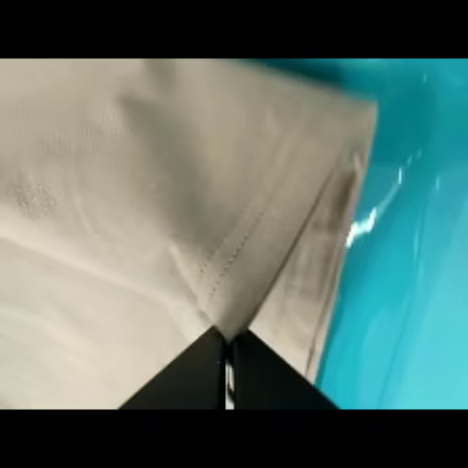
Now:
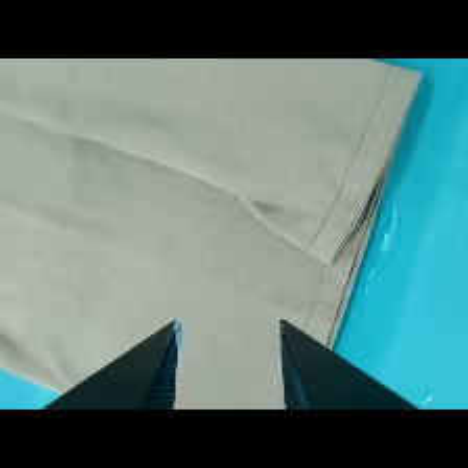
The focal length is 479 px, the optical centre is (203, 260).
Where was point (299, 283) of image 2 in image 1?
hidden
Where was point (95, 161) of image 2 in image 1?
out of view
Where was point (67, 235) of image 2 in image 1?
out of view
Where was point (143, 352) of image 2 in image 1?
on the gripper
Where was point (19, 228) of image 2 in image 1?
out of view
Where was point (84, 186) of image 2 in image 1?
out of view
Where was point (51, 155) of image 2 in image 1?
out of view
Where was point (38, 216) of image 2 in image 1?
out of view
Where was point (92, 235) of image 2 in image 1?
out of view
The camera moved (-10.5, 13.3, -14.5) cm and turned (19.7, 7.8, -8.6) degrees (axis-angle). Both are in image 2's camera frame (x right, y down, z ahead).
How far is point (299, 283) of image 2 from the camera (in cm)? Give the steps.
In image 1: hidden, so can't triangulate
Estimated depth ≈ 39.3 cm
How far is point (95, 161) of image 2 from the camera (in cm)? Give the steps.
In image 1: out of view, so can't triangulate
Estimated depth ≈ 43.8 cm
